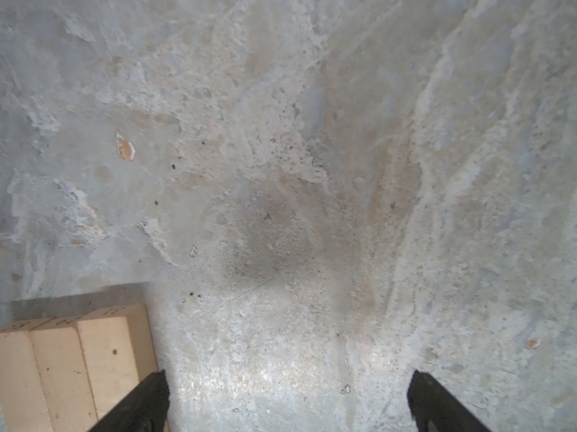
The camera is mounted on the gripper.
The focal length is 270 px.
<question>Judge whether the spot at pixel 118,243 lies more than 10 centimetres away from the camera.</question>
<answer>yes</answer>
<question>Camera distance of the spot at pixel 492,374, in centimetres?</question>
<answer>12.1 centimetres</answer>
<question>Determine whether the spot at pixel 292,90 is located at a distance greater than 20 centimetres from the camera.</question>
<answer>no</answer>
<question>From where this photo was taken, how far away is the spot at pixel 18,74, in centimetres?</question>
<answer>13.0 centimetres</answer>
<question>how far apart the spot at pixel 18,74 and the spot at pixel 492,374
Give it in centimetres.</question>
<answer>25.4 centimetres</answer>
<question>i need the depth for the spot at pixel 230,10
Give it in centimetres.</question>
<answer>12.0 centimetres</answer>
